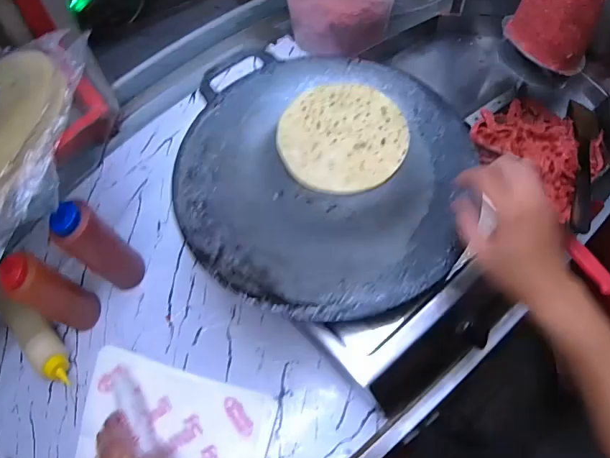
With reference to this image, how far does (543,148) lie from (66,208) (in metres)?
0.62

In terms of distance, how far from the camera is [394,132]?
1.656 feet

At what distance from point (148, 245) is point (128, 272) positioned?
0.07 metres

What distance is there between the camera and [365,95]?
52.7 centimetres

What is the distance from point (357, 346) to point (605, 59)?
65.3cm

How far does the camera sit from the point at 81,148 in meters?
0.71

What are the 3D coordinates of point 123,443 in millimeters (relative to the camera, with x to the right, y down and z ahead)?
(-227, 242, 452)

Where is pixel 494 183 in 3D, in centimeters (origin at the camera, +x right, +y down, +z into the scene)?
(16.3, -4.4, 36.0)

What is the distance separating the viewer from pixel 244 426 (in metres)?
0.51

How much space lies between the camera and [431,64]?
0.74 metres

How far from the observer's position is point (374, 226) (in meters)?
0.46

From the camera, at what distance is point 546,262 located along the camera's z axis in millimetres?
336

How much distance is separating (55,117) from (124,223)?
0.28 metres

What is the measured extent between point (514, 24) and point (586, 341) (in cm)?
45.7

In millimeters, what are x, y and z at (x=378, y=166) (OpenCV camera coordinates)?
(81, -71, 488)

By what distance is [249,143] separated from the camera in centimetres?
51.1

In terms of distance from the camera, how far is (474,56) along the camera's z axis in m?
0.80

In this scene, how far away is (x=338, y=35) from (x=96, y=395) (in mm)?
663
